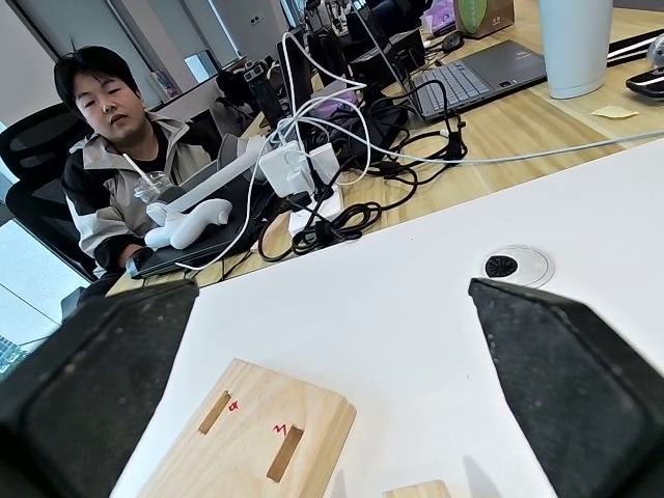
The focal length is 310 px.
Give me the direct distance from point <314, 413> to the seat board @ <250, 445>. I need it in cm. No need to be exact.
5cm
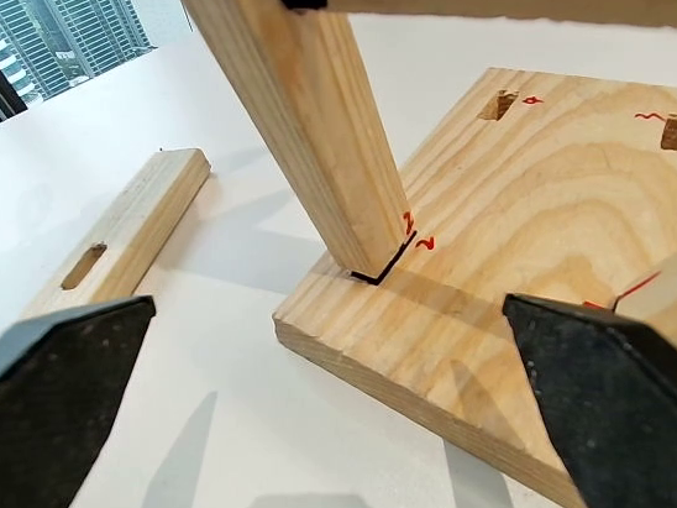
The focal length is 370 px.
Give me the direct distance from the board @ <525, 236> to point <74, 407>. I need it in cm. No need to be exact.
15cm
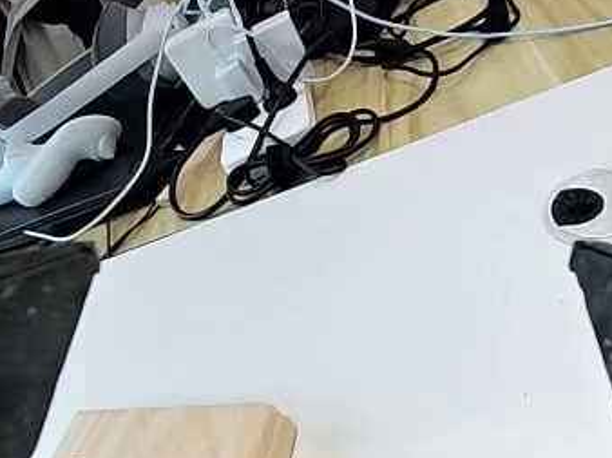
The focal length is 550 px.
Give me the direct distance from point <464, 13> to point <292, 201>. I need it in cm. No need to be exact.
28cm
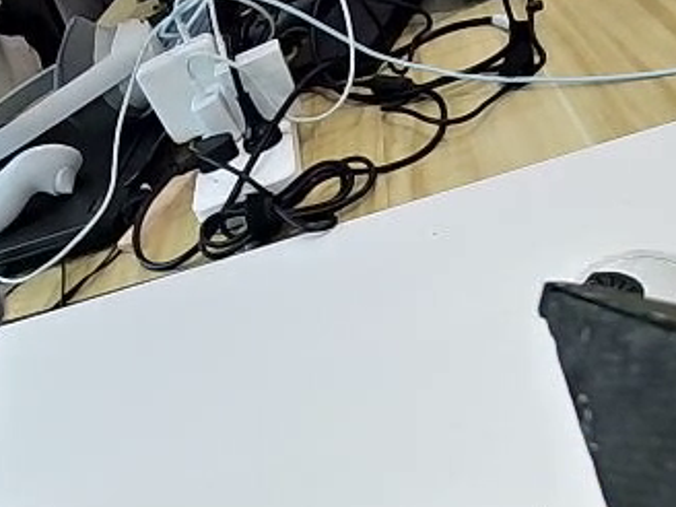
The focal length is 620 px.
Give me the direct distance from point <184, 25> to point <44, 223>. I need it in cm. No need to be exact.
23cm
